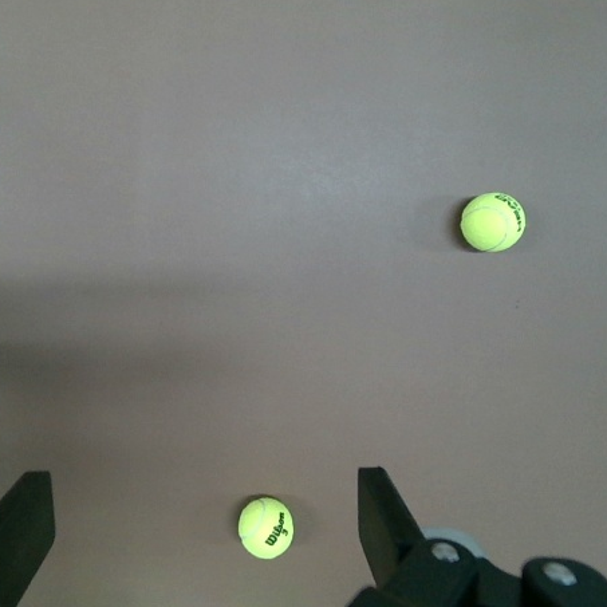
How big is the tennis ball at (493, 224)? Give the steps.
Real size ≈ 6.3 cm
Edges: (493, 193), (493, 251)
Apparent size = 251 − 193 = 58 px
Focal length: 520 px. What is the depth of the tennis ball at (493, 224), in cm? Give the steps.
Distance = focal length × real size / apparent size = 520 × 6.3 / 58 = 56.5 cm
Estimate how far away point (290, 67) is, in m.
0.587
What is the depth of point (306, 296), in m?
0.625
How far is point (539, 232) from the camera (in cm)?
61.3
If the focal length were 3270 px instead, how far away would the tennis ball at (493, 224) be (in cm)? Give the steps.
Distance = focal length × real size / apparent size = 3270 × 6.3 / 58 = 355.2 cm
